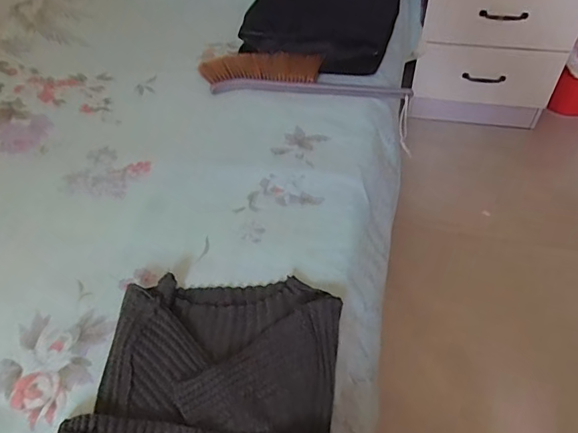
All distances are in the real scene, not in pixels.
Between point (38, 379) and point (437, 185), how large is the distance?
3.484 feet

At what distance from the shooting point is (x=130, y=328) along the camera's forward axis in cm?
47.4

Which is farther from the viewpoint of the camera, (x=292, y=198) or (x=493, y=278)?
(x=493, y=278)

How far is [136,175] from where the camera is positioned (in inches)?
26.23

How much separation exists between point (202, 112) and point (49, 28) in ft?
1.567

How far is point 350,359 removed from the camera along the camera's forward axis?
1.644ft

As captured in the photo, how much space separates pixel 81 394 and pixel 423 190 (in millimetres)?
994

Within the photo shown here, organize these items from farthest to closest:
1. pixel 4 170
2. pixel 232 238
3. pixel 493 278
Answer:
1. pixel 493 278
2. pixel 4 170
3. pixel 232 238

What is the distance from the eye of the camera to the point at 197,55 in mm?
883

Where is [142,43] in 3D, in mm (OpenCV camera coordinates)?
(-293, -346, 910)

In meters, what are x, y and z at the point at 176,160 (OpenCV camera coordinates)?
(-0.168, -0.084, 0.677)

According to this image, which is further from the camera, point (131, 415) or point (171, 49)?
point (171, 49)

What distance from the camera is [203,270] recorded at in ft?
1.759

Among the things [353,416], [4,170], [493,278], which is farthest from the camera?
[493,278]

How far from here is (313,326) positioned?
1.539 feet

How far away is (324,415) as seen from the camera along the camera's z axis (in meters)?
0.415

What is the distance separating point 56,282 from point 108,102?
39.0cm

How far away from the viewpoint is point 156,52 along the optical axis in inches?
34.90

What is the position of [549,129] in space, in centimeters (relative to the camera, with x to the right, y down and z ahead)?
(80.0, -26.6, 139.6)

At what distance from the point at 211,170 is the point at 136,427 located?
35.9 centimetres

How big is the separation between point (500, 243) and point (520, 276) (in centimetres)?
9.4

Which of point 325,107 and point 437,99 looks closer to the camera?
point 325,107

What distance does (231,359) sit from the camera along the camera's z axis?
450 mm
